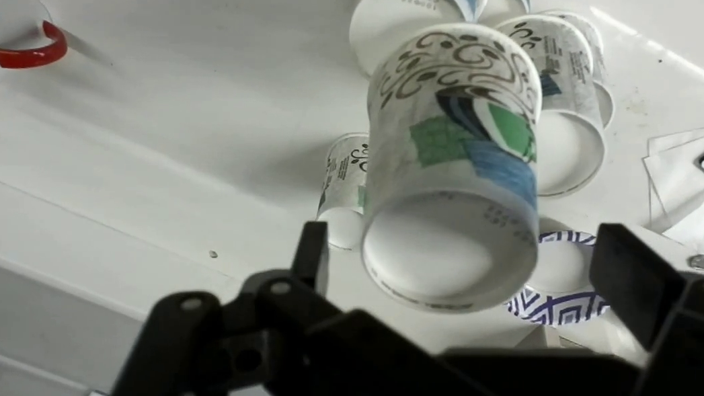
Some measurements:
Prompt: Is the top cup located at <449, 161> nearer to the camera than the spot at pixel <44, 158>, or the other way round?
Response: the top cup located at <449, 161>

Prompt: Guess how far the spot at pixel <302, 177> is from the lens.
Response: 0.587 m

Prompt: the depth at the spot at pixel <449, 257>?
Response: 0.198 m

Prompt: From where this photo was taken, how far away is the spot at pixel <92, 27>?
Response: 0.516 m

